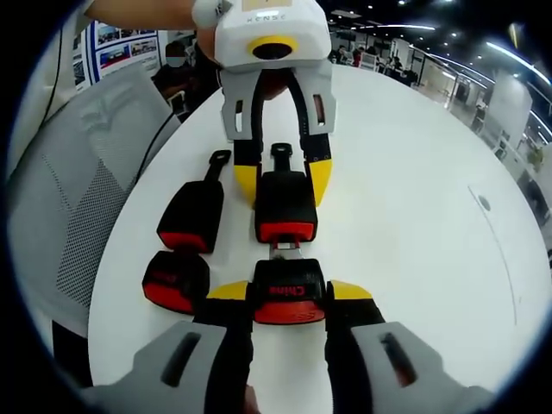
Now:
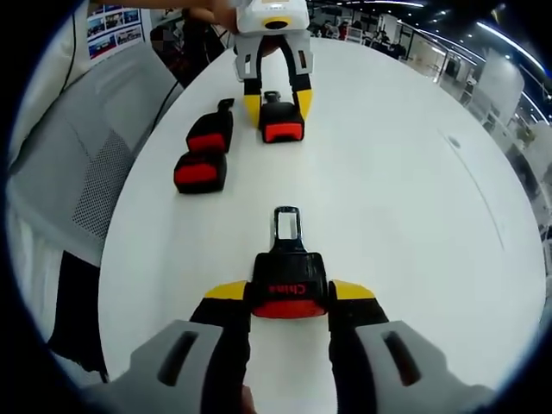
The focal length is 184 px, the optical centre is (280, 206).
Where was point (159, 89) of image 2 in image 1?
[150, 124]
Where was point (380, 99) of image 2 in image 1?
[407, 150]
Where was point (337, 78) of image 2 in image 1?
[358, 121]
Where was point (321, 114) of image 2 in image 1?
[340, 182]
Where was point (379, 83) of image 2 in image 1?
[402, 125]
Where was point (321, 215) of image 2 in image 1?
hidden
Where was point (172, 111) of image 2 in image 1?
[161, 156]
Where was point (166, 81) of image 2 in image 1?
[160, 114]
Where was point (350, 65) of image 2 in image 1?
[370, 102]
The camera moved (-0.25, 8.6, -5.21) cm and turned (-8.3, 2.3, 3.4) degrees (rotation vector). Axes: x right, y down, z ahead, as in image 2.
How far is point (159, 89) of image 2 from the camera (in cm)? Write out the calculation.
In image 1: (150, 124)
Lens distortion: too large to triangulate
Depth by eye ≈ 28.7 cm
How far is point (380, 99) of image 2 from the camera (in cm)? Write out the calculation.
In image 1: (407, 150)
Lens distortion: too large to triangulate
Depth by eye ≈ 33.9 cm
